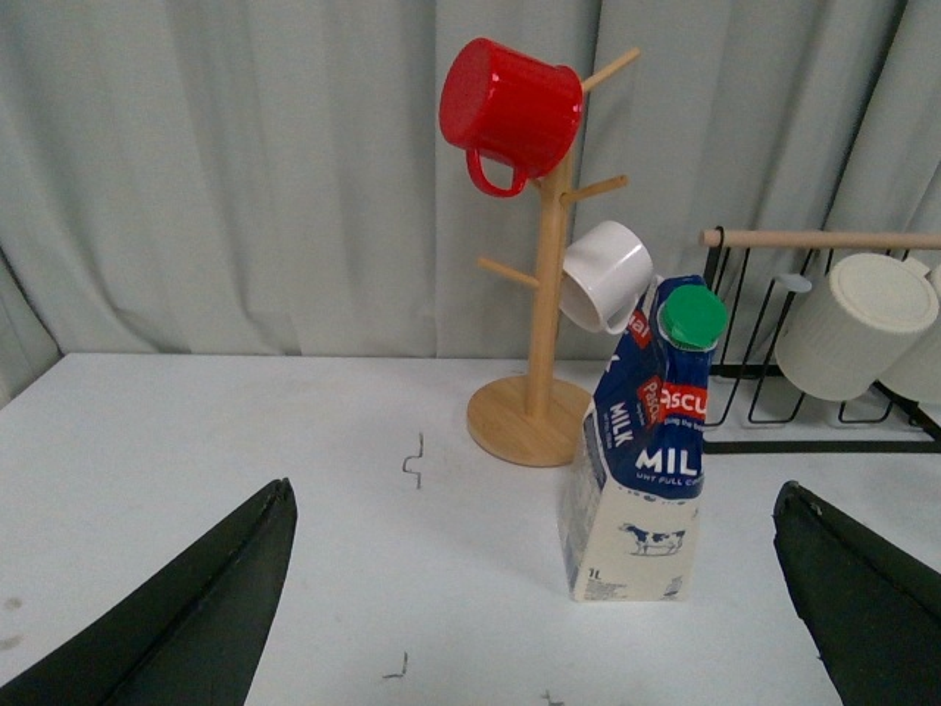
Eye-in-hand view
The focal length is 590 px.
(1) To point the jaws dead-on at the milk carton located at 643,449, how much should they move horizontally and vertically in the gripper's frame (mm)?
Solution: Right 79mm, then down 118mm
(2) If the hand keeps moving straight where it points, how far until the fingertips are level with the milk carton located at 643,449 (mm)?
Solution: 158mm
